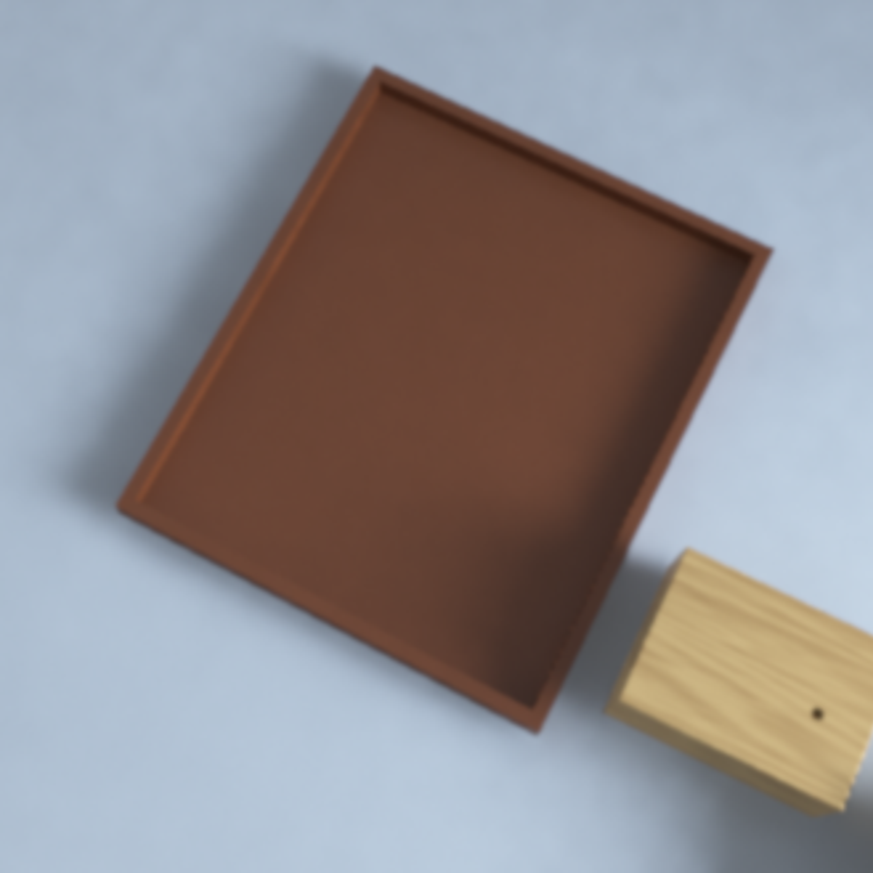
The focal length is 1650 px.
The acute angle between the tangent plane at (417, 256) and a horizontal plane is 0°.
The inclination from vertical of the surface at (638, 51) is 90°.
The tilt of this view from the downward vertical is 17°.
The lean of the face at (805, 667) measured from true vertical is 90°.
